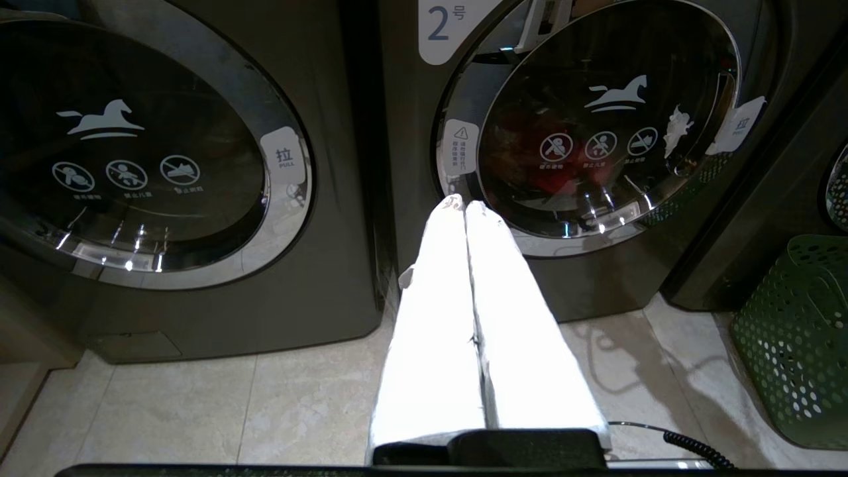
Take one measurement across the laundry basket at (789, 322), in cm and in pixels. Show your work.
Real span: about 42.1 cm
Opposite edges: (789, 241), (789, 440)
Span in pixels = 440 - 241 = 199 px
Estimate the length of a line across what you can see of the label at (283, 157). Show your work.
Real span: about 5.5 cm
Opposite edges: (267, 163), (301, 152)
Span in pixels = sqrt((301 - 267)^2 + (163 - 152)^2) = 36 px
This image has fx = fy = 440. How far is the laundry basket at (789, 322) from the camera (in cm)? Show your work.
Distance = focal length * real span / span in pixels = 440 * 42.1 / 199 = 93.1 cm
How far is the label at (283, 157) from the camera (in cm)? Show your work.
Distance = focal length * real span / span in pixels = 440 * 5.5 / 36 = 67.2 cm
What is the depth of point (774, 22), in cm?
59.5
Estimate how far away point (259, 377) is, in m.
1.035
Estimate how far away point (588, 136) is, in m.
0.701
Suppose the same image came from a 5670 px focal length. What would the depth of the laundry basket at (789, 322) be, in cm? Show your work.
Distance = focal length * real span / span in pixels = 5670 * 42.1 / 199 = 1199.5 cm
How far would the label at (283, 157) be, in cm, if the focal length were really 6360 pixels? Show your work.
Distance = focal length * real span / span in pixels = 6360 * 5.5 / 36 = 971.7 cm
